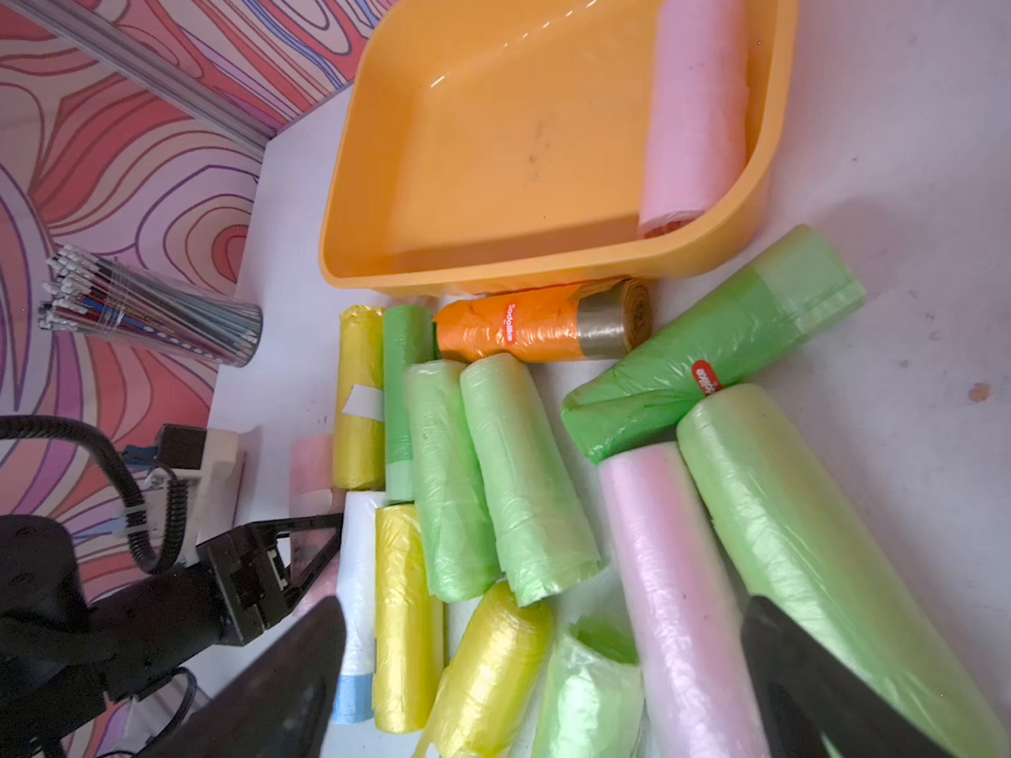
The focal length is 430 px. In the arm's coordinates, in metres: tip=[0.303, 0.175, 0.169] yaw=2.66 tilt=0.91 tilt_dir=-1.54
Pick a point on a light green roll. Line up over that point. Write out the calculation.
Light green roll: pixel (544, 532)
Spot straight below the gripper: (684, 569)
Offset right in the picture: about -0.074 m
Offset up in the picture: about 0.012 m
Picture right, in the arm's axes = (cos(yaw), sin(yaw)) = (cos(2.66), sin(2.66)) = (-0.886, 0.463)
Picture up, in the arm's axes = (-sin(yaw), cos(yaw)) = (-0.463, -0.886)
Move = offset right * picture right + offset up * picture up = -0.074 * (-0.886, 0.463) + 0.012 * (-0.463, -0.886) = (0.060, -0.045) m
New position = tip + move = (0.303, 0.175) + (0.060, -0.045) = (0.363, 0.130) m
Length of the move = sqrt(0.060^2 + (-0.045)^2) = 0.075 m
Lined up already (within 0.02 m)? 0.075 >= 0.02, so no
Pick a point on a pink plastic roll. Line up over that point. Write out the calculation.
Pink plastic roll: pixel (683, 609)
Spot straight below the gripper: (684, 569)
Offset right in the picture: about -0.002 m
Offset up in the picture: about -0.016 m
Picture right, in the arm's axes = (cos(yaw), sin(yaw)) = (cos(2.66), sin(2.66)) = (-0.886, 0.463)
Picture up, in the arm's axes = (-sin(yaw), cos(yaw)) = (-0.463, -0.886)
Move = offset right * picture right + offset up * picture up = -0.002 * (-0.886, 0.463) + (-0.016) * (-0.463, -0.886) = (0.009, 0.013) m
New position = tip + move = (0.303, 0.175) + (0.009, 0.013) = (0.312, 0.188) m
Length of the move = sqrt(0.009^2 + 0.013^2) = 0.016 m
Lined up already (within 0.02 m)? 0.016 < 0.02, so yes
